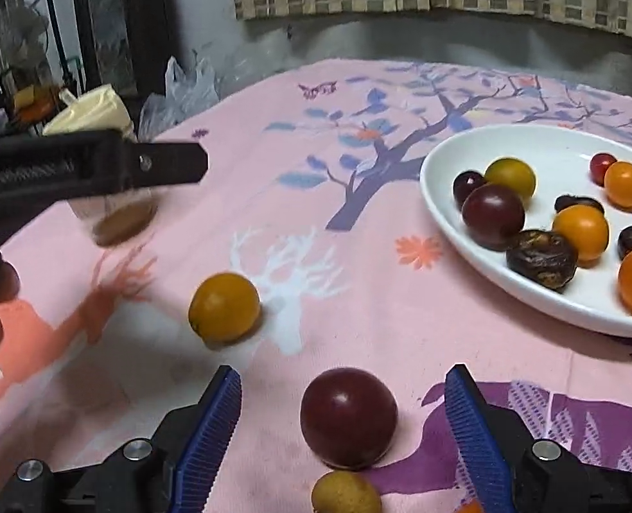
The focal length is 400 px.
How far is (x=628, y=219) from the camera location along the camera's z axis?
9.40 inches

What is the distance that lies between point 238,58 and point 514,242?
4.086ft

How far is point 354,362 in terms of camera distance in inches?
7.49

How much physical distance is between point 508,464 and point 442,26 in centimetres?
115.4

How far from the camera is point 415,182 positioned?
313 mm

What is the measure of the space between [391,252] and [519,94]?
40.3cm

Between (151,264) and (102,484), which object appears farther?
(151,264)

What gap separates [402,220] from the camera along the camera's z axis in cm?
27.4

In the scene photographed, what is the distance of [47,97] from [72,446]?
8.767 feet

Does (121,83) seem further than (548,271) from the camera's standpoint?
Yes

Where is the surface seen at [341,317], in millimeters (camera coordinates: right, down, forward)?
(14, 33, 214)

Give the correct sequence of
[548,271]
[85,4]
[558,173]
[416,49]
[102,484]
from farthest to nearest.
[85,4]
[416,49]
[558,173]
[548,271]
[102,484]

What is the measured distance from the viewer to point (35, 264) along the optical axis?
0.30 m

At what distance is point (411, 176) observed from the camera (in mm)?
322

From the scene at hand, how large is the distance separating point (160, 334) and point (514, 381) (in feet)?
0.65

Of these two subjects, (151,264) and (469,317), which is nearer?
(469,317)

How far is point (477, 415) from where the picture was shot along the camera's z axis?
0.286 feet

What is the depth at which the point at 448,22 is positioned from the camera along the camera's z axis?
0.92m

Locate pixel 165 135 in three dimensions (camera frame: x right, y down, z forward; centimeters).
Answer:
(-20.5, -16.5, 49.3)

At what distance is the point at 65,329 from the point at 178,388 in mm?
114

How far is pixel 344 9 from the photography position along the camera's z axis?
38.75 inches

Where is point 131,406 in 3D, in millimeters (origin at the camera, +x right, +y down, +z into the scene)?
(-100, 78, 184)

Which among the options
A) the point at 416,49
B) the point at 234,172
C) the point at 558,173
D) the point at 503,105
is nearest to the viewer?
the point at 558,173
